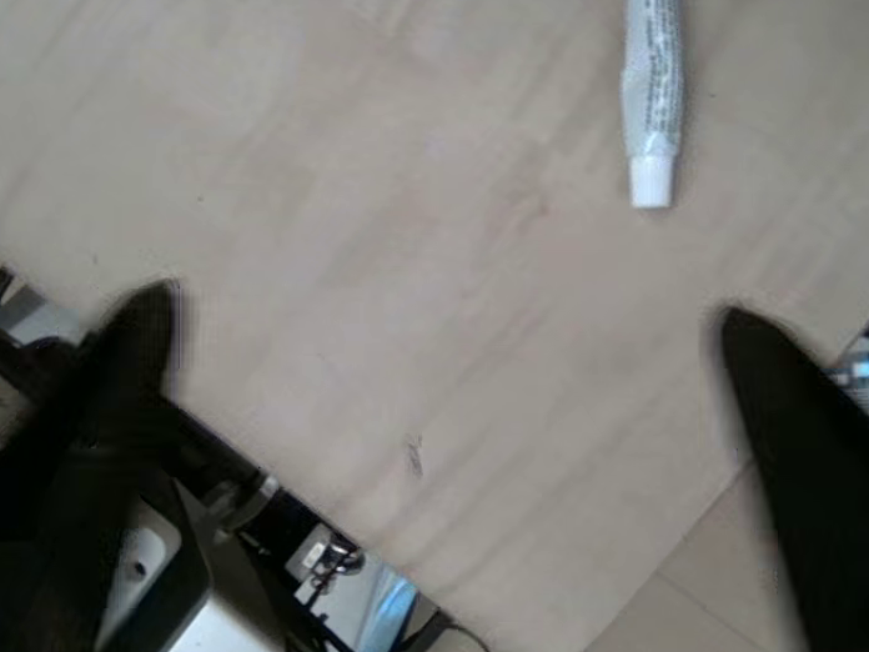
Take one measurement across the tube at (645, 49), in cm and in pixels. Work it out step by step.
Actual size: about 1.5 cm
Endpoints: (623, 49), (685, 49)
Size in the image = 685 - 623 = 62 px
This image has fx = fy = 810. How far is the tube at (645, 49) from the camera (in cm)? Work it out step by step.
Distance = focal length * actual size / size in the image = 810 * 1.5 / 62 = 19.6 cm
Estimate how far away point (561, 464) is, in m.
0.216
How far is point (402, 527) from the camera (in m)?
0.230
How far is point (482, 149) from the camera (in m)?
0.214
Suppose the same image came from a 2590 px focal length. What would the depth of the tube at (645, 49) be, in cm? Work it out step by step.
Distance = focal length * actual size / size in the image = 2590 * 1.5 / 62 = 62.7 cm
